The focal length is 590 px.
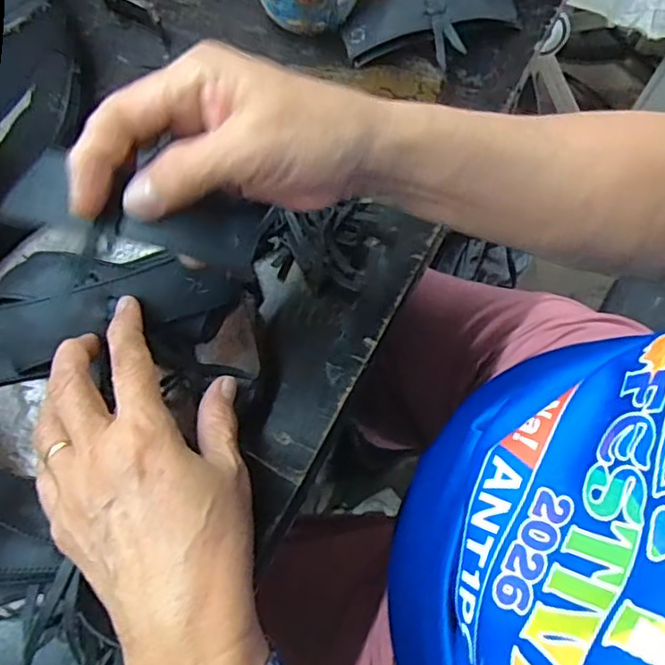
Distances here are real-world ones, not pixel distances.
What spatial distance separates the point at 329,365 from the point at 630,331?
295mm

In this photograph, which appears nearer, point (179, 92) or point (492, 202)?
point (179, 92)

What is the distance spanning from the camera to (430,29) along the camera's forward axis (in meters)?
0.418

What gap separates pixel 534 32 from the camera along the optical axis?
0.446 metres

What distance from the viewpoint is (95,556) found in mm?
244

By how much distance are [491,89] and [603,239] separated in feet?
0.577

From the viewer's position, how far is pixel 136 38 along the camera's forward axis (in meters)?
0.442

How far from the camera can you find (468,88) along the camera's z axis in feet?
1.401

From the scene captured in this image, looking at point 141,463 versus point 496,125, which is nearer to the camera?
point 141,463

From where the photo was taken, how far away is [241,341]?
1.122 ft

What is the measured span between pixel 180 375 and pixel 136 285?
0.179 ft

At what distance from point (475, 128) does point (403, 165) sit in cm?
4.0

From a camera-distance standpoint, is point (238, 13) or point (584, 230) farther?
point (238, 13)

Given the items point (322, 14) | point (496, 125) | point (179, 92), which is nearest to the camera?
point (179, 92)

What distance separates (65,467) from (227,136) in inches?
6.25

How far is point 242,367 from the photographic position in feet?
1.097

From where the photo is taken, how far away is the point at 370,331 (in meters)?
0.363

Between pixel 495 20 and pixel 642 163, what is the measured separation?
20.3 centimetres

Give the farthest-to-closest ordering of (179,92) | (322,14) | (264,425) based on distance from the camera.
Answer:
(322,14)
(264,425)
(179,92)

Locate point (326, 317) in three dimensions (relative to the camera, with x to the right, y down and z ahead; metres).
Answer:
(-0.004, -0.009, 0.367)

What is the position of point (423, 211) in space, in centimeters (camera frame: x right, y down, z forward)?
(4.6, -6.1, 30.0)

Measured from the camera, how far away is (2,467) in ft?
1.023

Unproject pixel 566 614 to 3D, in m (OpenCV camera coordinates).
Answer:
(0.080, 0.096, 0.203)
